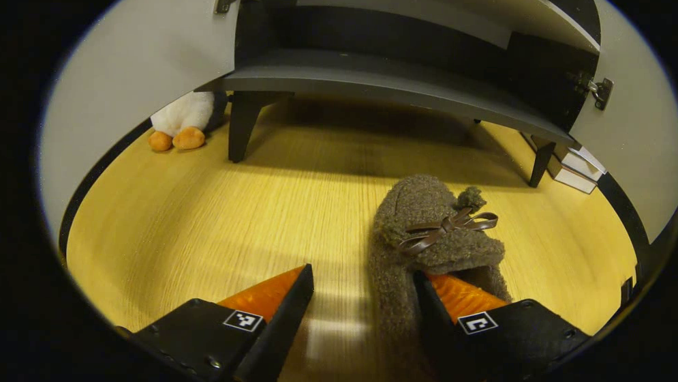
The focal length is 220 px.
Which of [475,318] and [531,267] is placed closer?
[475,318]

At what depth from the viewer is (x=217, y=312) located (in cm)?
7.3

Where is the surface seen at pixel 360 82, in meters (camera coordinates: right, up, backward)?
(0.016, 0.107, -0.167)

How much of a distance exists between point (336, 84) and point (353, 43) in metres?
0.283

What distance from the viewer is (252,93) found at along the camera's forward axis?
19.9cm

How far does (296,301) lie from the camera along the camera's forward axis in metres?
0.113

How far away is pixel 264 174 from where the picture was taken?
243 mm

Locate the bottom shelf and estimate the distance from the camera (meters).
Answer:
(366, 80), 0.175 meters

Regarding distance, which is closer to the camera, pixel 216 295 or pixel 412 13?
pixel 216 295

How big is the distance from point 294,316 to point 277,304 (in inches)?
0.61

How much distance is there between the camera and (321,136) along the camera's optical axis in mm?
304

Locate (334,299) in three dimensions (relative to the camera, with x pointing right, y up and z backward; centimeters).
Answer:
(-0.6, -9.6, -15.1)

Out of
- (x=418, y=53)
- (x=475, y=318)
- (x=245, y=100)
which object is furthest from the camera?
(x=418, y=53)

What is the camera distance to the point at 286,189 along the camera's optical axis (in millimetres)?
230

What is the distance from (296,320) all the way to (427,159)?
10.60 inches

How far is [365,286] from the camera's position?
0.525 feet

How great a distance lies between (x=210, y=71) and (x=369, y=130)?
250 millimetres

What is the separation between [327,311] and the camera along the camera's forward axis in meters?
0.143
